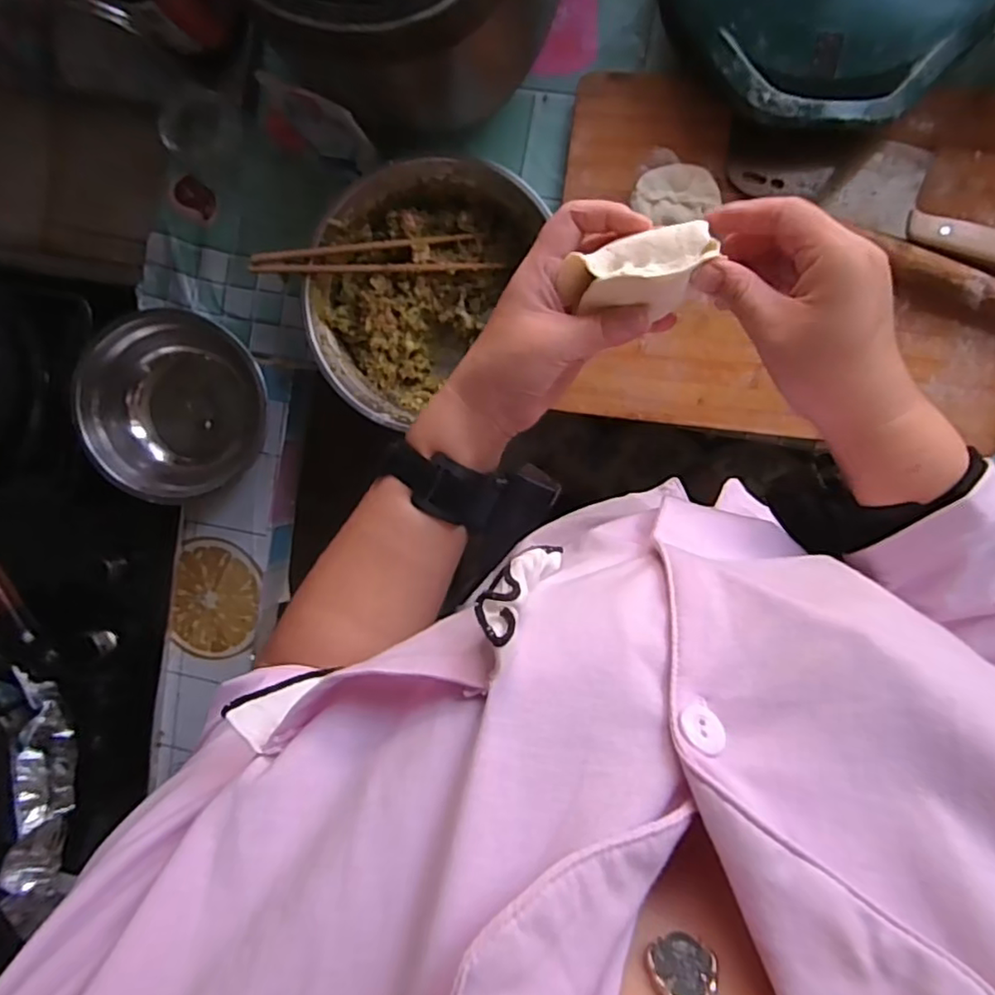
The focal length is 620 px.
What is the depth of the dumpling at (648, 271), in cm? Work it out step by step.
Opposite edges: (560, 298), (719, 248)
Real span ≈ 8.9 cm
Apparent span = √((719 - 560)² + (298 - 248)²) = 167 px
Distance from the camera = focal length × real span / apparent span = 620 × 8.9 / 167 = 33.0 cm
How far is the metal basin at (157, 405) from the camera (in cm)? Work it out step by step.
Opposite edges: (166, 307), (166, 504)
Real span ≈ 21.5 cm
Apparent span = 504 - 307 = 197 px
Distance from the camera = focal length × real span / apparent span = 620 × 21.5 / 197 = 67.7 cm
